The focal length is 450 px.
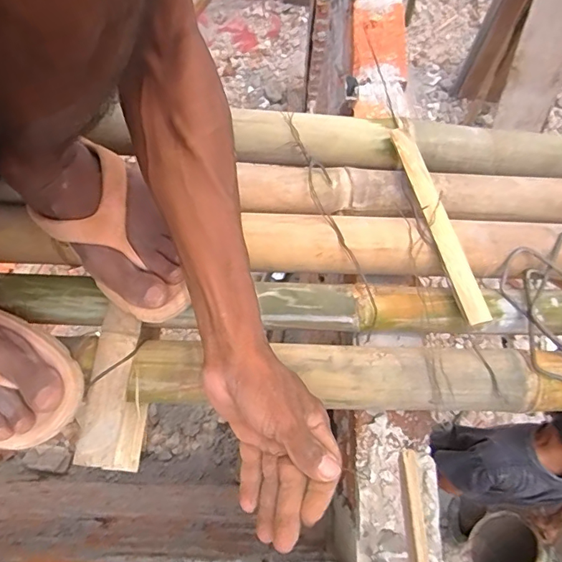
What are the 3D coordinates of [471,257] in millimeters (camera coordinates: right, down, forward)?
(201, -25, 467)

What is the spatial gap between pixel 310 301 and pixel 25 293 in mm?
289

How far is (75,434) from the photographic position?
2.17m

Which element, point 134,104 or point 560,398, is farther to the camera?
point 560,398

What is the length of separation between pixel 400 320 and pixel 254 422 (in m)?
0.21

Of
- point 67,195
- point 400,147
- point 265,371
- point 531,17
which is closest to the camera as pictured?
point 265,371

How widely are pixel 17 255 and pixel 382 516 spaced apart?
45.6 centimetres

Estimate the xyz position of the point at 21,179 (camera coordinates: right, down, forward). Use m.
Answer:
(-0.226, -0.088, 0.401)

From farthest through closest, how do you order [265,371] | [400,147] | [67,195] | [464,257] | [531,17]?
[531,17]
[400,147]
[464,257]
[67,195]
[265,371]

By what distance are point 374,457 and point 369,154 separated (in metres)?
0.34

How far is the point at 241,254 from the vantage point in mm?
353

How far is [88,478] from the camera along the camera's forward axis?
6.849ft

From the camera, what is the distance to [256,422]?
32.9 cm

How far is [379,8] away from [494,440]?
3.521 feet

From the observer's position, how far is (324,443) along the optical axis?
353mm

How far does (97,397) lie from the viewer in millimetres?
416

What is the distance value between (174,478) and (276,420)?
2085mm

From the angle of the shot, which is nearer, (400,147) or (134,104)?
(134,104)

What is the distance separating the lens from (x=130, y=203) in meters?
0.43

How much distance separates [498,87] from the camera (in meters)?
2.44

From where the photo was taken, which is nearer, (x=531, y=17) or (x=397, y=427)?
(x=397, y=427)

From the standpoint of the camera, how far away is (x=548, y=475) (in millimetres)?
1126

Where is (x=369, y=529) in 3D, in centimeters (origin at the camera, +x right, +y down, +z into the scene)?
(8.6, 23.9, 43.2)
